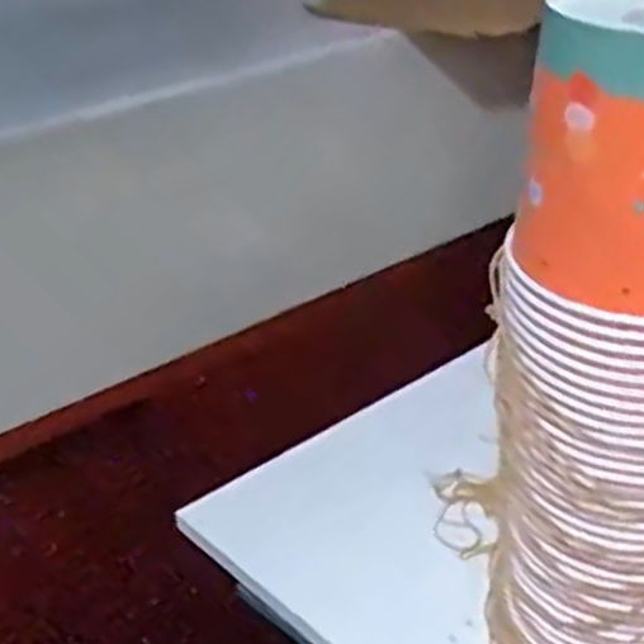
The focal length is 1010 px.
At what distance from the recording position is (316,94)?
3.584 feet

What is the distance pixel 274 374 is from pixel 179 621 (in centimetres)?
28.3

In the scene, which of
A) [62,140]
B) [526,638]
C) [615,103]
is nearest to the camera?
[615,103]

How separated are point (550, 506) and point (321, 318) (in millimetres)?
596

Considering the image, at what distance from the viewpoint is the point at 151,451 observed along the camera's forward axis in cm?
102.5

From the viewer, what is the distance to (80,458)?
1002mm

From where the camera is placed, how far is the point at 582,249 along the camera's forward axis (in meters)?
0.497

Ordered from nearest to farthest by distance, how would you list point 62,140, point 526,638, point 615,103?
point 615,103
point 526,638
point 62,140

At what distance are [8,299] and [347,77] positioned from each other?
41.7 cm

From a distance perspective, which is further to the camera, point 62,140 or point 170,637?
point 170,637

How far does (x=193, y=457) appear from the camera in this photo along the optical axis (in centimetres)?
104.0

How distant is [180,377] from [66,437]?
132 millimetres

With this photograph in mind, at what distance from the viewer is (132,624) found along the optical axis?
3.506 feet

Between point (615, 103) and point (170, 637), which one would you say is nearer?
point (615, 103)

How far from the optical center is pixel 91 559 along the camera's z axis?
1.031 meters

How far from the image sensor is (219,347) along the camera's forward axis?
3.628 ft

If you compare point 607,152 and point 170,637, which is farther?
point 170,637

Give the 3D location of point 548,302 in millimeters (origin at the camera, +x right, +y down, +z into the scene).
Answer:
(117, -10, 513)

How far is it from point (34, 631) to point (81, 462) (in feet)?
0.621

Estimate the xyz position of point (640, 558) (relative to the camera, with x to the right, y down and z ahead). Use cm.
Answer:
(17.8, 13.3, 54.5)

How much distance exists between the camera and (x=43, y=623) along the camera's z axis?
1.043 meters

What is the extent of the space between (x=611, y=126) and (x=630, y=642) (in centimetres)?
30.9

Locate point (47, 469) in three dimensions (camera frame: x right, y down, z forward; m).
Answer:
(-0.257, 0.141, 0.998)
